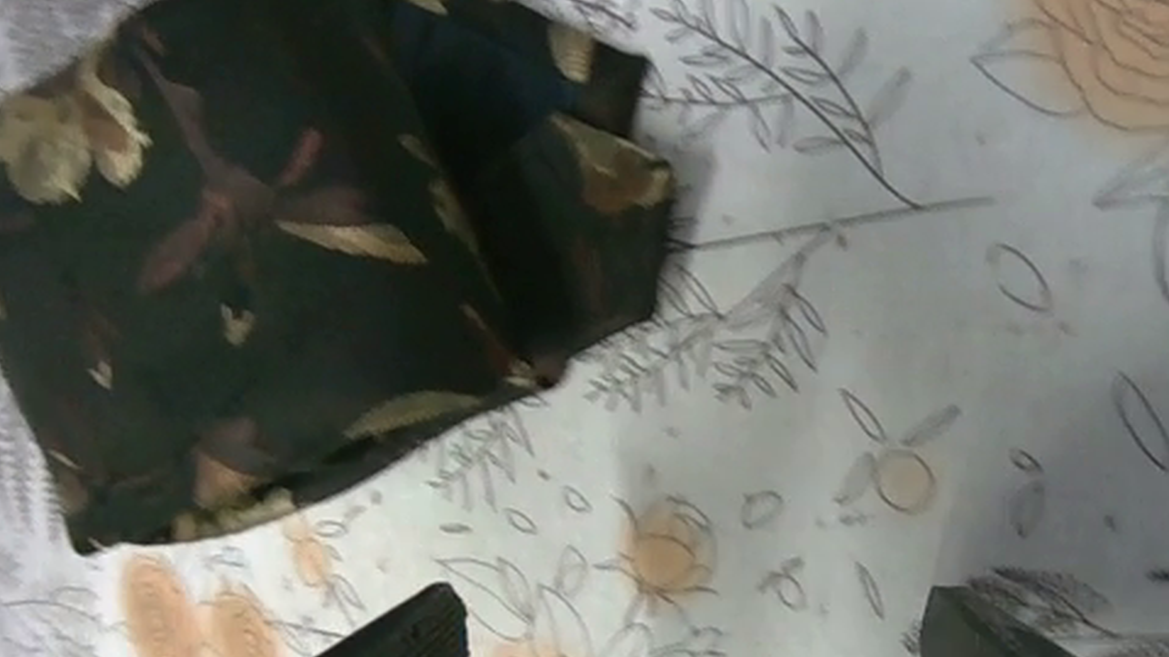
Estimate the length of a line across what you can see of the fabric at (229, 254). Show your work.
Actual size: about 11.0 cm
Edges: (3, 365), (635, 56)
Size in pixels = sqrt((635 - 3)^2 + (365 - 56)^2) = 703 px
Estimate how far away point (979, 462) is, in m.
0.149
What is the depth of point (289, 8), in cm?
14.4
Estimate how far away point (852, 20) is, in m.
0.145
